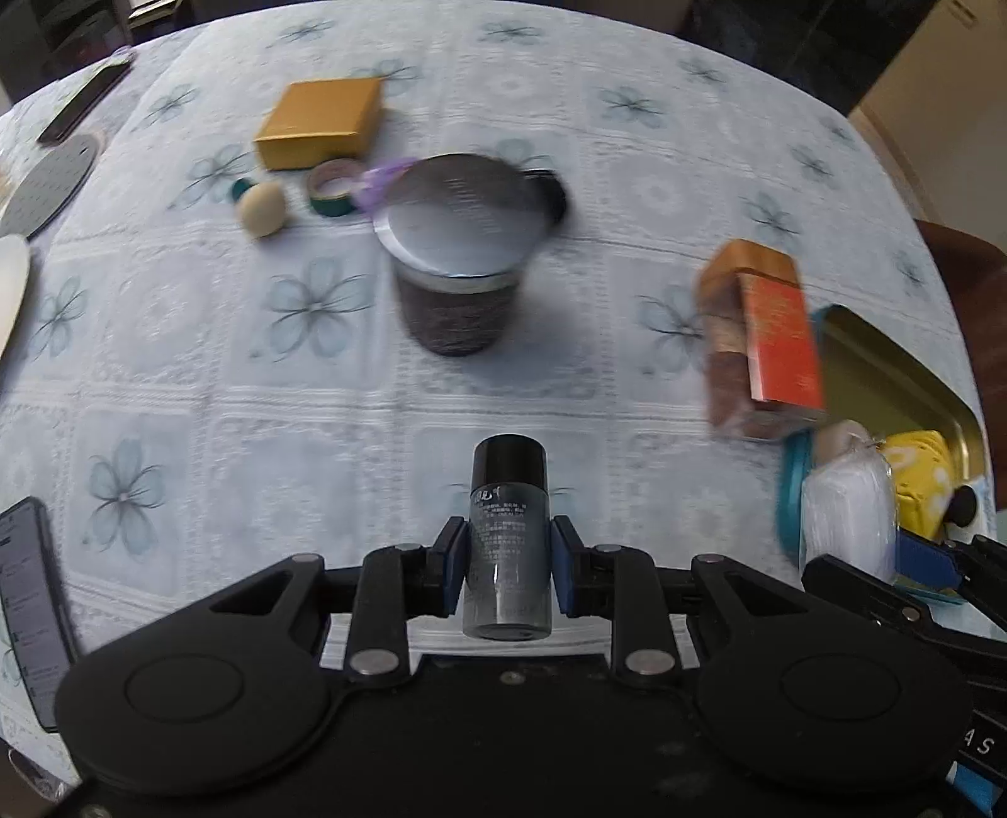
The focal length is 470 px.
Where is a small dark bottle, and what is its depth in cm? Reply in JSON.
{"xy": [508, 600], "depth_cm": 12.7}
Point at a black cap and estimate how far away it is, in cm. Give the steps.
Pixel: (505, 458)
Edge pixels: (473, 462), (545, 462)
Apparent size = 545 - 473 = 72 px
Real size ≈ 2.4 cm
Depth = focal length × real size / apparent size = 470 × 2.4 / 72 = 15.7 cm
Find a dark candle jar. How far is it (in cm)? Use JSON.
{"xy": [459, 225], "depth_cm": 19.8}
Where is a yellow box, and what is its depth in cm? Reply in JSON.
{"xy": [320, 120], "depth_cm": 28.0}
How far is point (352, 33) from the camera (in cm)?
37.7
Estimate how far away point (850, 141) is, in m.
0.48
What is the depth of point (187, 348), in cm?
25.2
